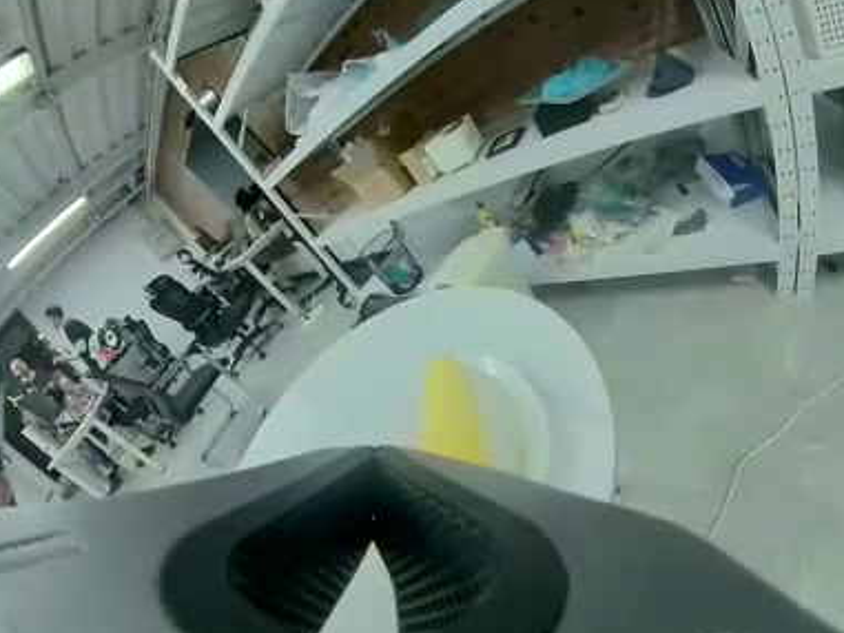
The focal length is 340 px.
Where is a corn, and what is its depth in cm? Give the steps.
Pixel: (453, 403)
Edges: (424, 410), (481, 410)
Size in the image = 481 - 424 = 57 px
Real size ≈ 4.9 cm
Distance = focal length * real size / size in the image = 340 * 4.9 / 57 = 29.2 cm
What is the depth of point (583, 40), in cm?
94.6
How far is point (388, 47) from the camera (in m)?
1.178
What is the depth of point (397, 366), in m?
0.444
